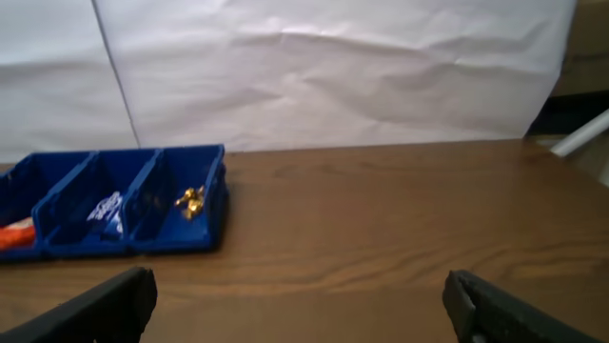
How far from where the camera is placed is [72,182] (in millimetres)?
414

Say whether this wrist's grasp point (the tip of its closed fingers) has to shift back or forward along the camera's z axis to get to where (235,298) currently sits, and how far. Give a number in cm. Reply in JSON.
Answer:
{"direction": "forward", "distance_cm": 24.9}

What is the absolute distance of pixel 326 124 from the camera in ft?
2.04

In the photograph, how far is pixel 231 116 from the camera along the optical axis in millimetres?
599

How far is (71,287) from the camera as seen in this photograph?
1.197 ft

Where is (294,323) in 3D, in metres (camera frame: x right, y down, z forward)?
(-0.009, 0.154, 0.323)

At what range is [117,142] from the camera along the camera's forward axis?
0.61m

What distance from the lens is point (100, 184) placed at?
474mm

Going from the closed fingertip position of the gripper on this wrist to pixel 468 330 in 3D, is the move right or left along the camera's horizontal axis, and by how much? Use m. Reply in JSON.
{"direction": "right", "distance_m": 0.046}

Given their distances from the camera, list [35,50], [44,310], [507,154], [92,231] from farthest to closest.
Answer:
[507,154] > [35,50] > [92,231] > [44,310]

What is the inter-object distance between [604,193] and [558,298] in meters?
0.28

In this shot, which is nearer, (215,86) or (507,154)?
(215,86)

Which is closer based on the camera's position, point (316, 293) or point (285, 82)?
point (316, 293)

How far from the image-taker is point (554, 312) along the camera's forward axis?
32.7 cm

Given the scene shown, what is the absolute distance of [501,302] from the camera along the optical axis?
0.07m

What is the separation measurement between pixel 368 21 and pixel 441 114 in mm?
240

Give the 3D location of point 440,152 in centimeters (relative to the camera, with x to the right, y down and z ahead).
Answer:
(27.4, -4.3, 62.2)

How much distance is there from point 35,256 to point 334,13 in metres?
0.55

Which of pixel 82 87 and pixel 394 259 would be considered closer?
pixel 394 259

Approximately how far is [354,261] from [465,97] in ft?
1.39

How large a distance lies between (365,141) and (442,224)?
25.6 cm

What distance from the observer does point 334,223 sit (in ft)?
1.48

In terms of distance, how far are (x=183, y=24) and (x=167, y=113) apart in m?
0.16

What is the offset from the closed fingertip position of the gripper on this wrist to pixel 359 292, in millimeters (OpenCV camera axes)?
(64, 104, 253)

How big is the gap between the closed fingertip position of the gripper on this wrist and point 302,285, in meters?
0.28

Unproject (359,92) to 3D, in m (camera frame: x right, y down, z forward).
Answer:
(0.107, -0.155, 0.590)

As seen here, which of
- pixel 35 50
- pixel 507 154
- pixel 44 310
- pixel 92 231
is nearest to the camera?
pixel 44 310
